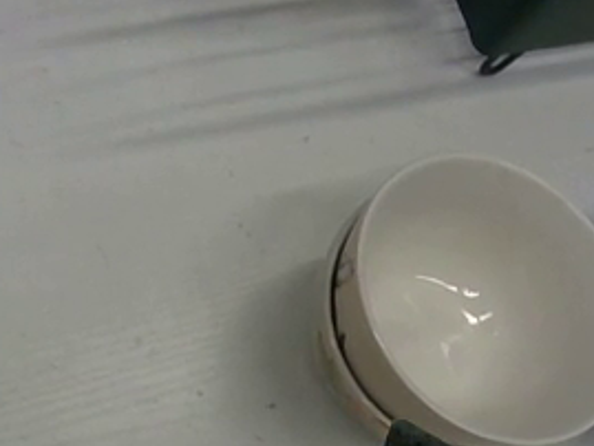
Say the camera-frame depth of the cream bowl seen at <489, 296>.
About 39.5 centimeters.
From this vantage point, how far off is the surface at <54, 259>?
I'd say 37.3 centimeters.
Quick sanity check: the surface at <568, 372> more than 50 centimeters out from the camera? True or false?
False.
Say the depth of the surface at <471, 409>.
I'd estimate 38.3 centimeters.
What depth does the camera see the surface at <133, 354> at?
36.9 centimeters.
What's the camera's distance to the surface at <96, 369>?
I'd say 36.1 centimeters.
